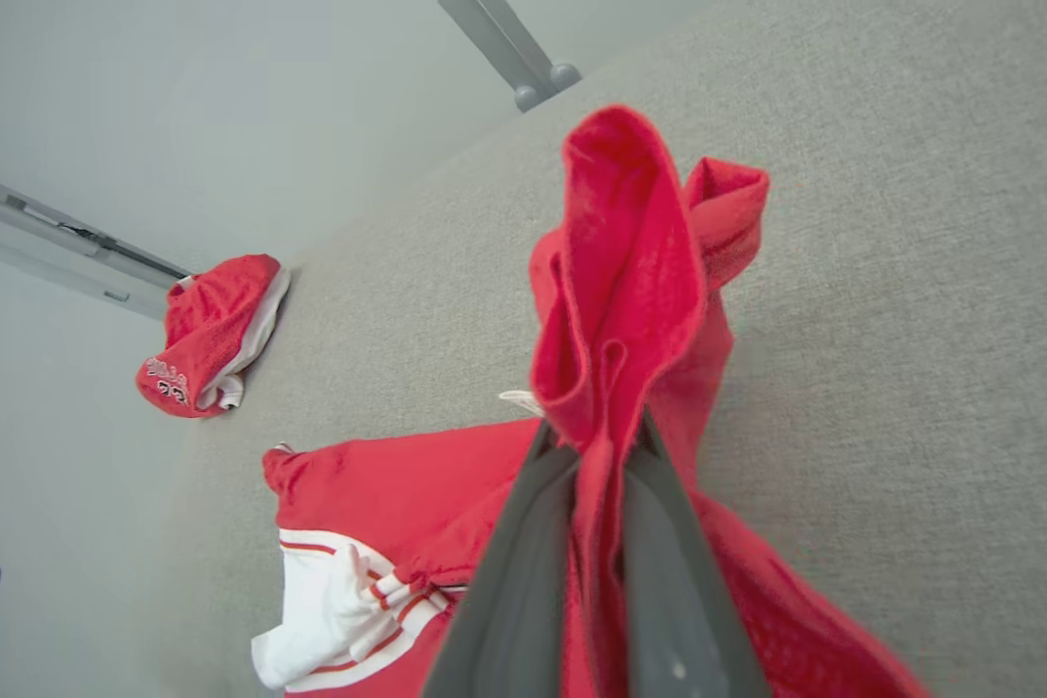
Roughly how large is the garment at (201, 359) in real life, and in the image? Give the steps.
True size ≈ 19.6 cm
Opposite edges: (180, 416), (240, 257)
Size in the image = √((240 − 180)² + (416 − 257)²) = 170 px
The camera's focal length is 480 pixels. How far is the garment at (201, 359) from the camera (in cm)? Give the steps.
Depth = focal length × true size / size in the image = 480 × 19.6 / 170 = 55.3 cm
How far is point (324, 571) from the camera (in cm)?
27.4
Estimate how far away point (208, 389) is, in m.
0.490
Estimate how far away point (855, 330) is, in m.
0.189
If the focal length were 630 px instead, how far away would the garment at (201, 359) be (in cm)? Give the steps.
Depth = focal length × true size / size in the image = 630 × 19.6 / 170 = 72.6 cm
